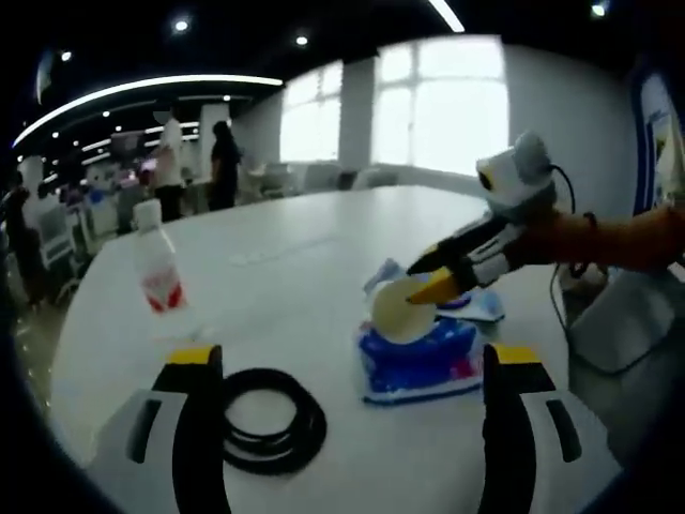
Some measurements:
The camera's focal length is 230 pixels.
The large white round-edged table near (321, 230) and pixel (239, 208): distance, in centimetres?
My estimate is 51.8 cm.
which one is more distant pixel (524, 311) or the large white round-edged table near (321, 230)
The large white round-edged table near (321, 230) lies farther out.
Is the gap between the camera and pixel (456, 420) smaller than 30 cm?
yes
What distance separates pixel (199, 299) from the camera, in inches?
The camera is 11.9 in from pixel (199, 299).
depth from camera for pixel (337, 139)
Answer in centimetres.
I'd say 314.8 cm.
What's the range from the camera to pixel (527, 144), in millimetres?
133 mm, roughly.
